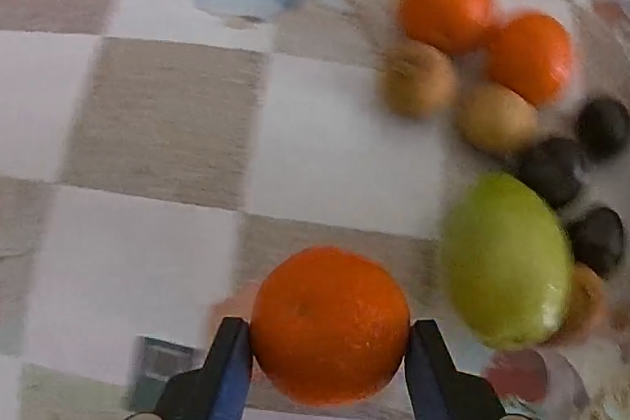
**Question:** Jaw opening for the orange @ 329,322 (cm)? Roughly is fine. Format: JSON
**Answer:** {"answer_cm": 4}

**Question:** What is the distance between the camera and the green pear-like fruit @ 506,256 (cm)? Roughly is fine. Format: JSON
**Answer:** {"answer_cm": 13}

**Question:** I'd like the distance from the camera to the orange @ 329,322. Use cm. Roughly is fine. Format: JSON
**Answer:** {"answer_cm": 11}

